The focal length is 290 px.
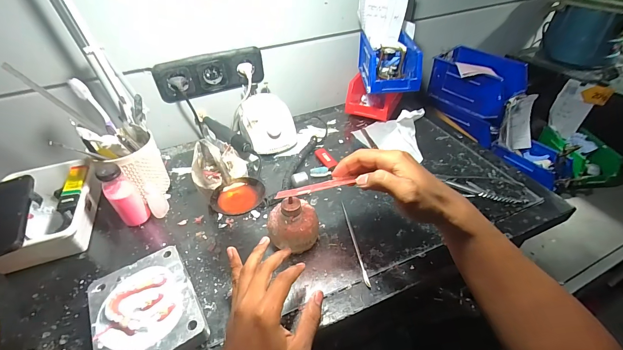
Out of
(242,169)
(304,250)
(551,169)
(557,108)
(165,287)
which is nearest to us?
(165,287)

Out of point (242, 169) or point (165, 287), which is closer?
point (165, 287)

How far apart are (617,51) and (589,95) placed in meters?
0.18

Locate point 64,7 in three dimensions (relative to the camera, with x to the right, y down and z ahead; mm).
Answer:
(-356, -241, 425)

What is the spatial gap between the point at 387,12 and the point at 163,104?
51.5cm

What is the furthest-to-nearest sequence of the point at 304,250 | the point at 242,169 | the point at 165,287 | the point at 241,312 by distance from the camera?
the point at 242,169, the point at 304,250, the point at 165,287, the point at 241,312

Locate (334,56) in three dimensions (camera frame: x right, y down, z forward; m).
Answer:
(0.058, -0.296, 0.734)

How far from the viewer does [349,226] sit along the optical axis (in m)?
0.47

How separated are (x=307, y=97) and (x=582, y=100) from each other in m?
0.70

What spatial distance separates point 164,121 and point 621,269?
1.38 m

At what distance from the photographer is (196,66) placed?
597mm

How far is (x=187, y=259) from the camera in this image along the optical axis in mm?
438

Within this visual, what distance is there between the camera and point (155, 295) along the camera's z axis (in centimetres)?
35.9

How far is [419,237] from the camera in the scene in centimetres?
45.5

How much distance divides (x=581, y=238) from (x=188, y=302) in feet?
2.54

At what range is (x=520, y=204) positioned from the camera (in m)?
0.49

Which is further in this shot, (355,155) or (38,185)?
(38,185)

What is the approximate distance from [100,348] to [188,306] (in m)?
0.09

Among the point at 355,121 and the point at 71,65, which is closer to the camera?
the point at 71,65

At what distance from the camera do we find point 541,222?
466 mm

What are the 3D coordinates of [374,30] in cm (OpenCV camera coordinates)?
(14.0, -31.8, 64.9)

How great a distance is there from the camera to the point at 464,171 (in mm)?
559

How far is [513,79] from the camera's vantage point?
76.9 centimetres
